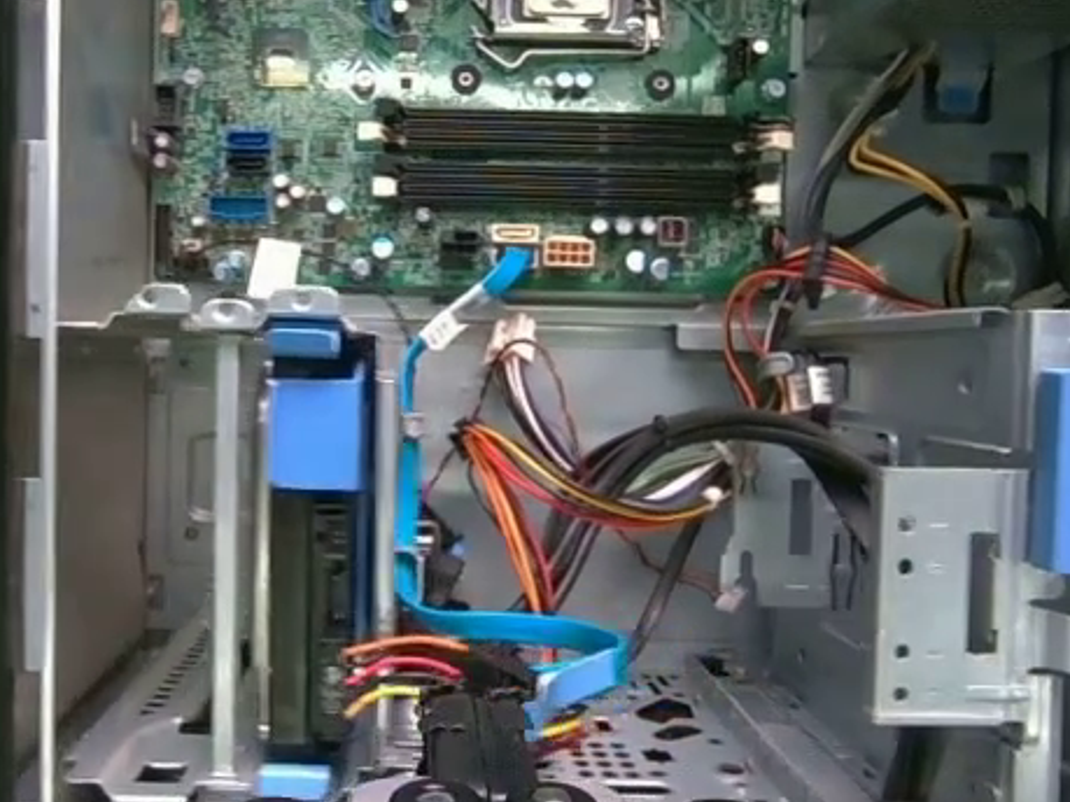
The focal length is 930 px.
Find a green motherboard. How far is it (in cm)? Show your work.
Location: (462, 31)
Edges: (159, 42), (788, 57)
Apparent span = sqrt((788 - 159)**2 + (57 - 42)**2) = 629 px
Real span ~ 24.8 cm
Distance = focal length * real span / apparent span = 930 * 24.8 / 629 = 36.7 cm
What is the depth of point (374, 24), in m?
0.361
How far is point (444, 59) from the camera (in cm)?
36.3
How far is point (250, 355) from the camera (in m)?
0.231
